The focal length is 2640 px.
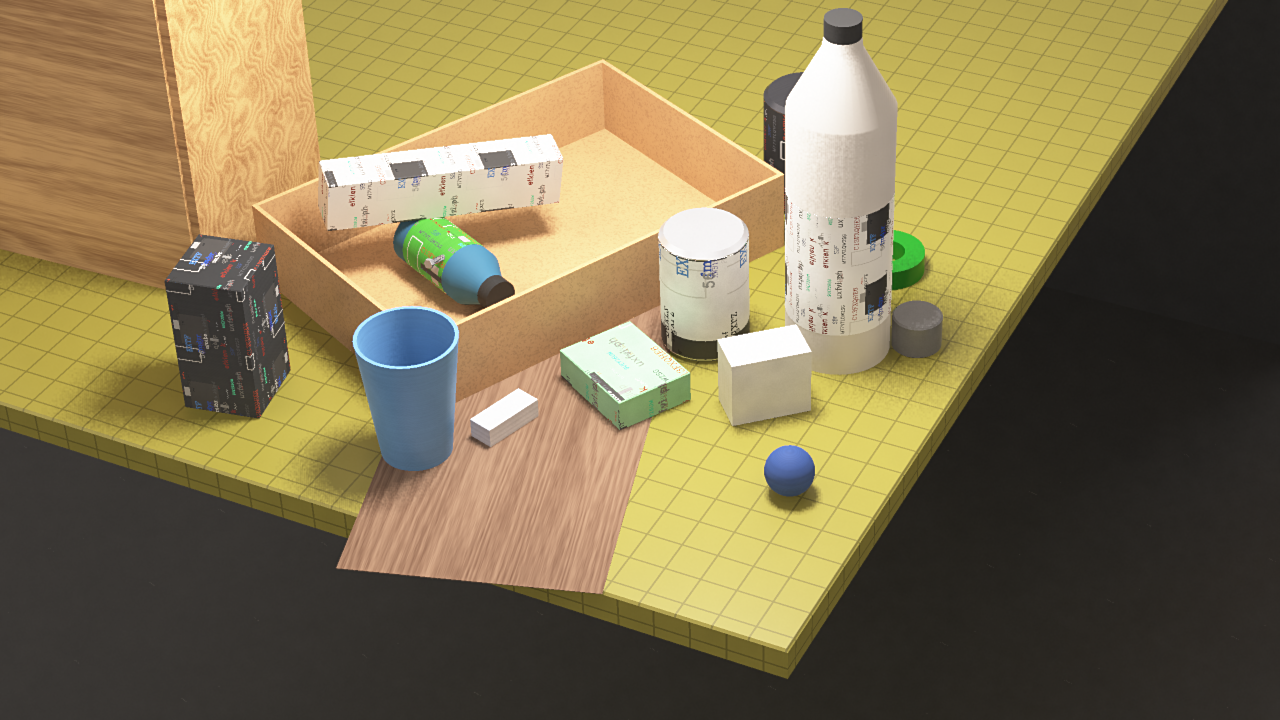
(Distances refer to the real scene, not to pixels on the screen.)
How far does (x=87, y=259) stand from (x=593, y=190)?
457 mm

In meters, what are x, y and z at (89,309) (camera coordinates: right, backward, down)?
(-0.477, -2.290, -0.044)

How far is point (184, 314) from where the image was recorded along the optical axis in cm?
211.2

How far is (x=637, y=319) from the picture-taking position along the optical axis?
7.392 feet

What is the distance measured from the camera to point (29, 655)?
3261mm

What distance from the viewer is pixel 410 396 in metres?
2.041

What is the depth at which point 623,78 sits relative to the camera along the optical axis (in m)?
2.434

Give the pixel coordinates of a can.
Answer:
[703,281]

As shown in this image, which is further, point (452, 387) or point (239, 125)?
point (239, 125)

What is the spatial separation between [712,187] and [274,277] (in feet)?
1.454

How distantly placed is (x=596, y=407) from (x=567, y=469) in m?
0.080

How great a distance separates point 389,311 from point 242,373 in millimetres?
142

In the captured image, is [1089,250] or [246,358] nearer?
[246,358]

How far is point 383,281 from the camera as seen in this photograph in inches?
90.73

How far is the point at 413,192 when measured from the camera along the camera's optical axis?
7.425ft

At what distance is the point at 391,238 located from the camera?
2.358 metres

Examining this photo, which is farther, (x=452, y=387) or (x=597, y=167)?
(x=597, y=167)

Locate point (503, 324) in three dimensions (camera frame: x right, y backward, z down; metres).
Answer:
(-0.112, -2.159, -0.029)
